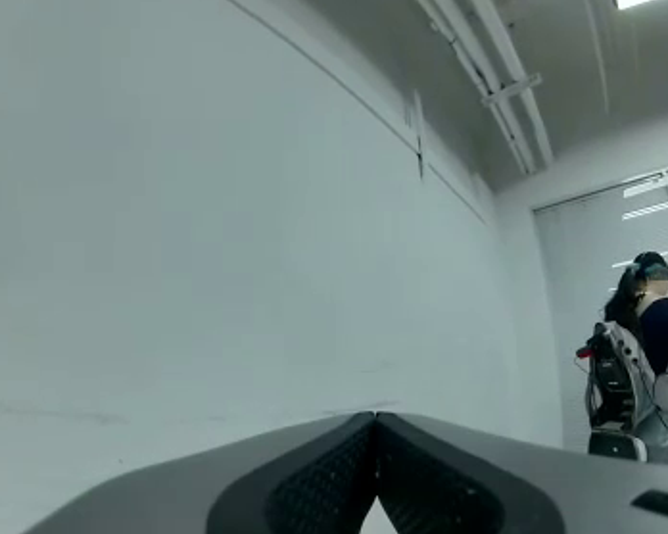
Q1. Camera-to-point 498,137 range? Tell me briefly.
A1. 2411 mm, roughly.

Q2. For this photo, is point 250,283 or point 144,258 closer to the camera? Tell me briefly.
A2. point 144,258

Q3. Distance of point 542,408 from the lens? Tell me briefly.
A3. Approximately 1587 mm.

